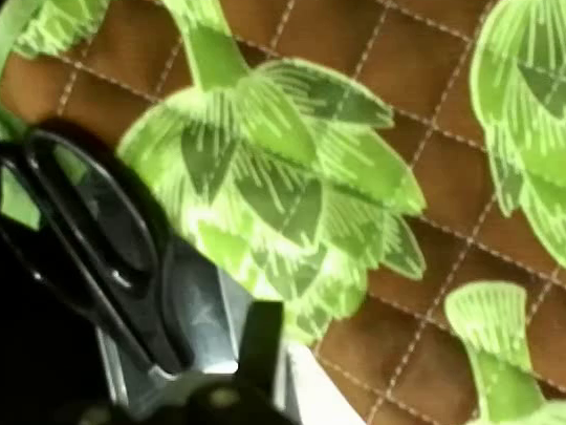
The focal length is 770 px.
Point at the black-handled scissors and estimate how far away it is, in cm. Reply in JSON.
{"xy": [92, 238], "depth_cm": 21.1}
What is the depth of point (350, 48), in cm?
18.7
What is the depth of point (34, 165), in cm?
20.3
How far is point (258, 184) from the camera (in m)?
0.197
